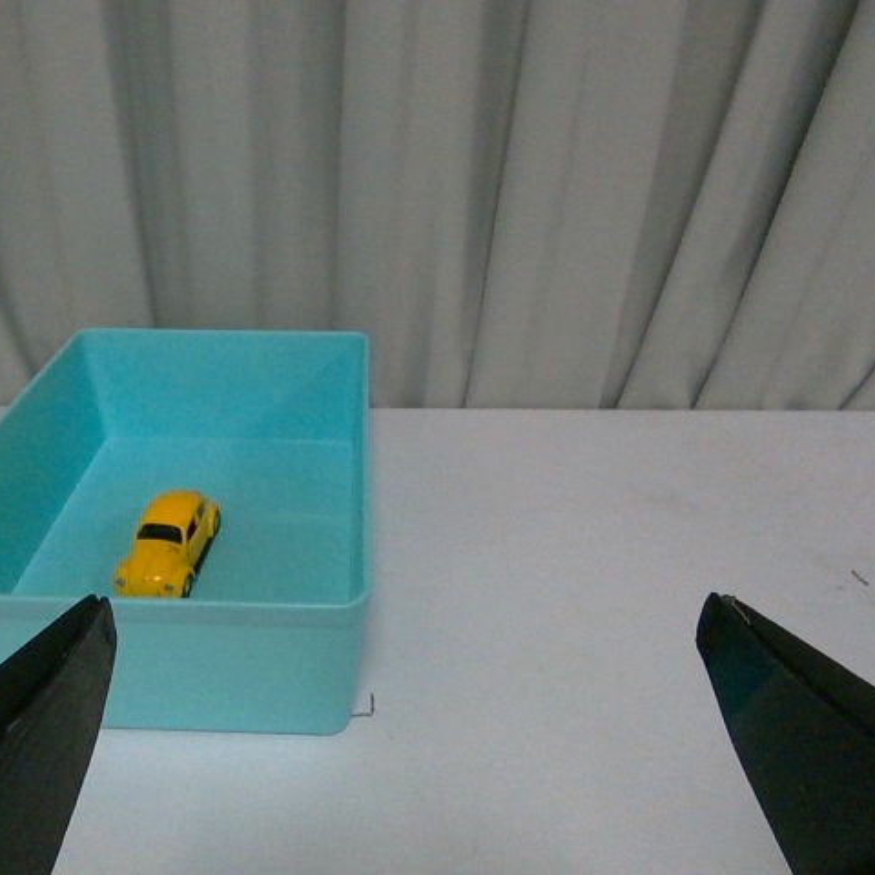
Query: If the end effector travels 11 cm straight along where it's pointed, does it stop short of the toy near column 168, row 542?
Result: Yes
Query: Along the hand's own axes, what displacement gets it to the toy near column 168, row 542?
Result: Left: 10.8 cm, down: 20.4 cm and forward: 28.0 cm
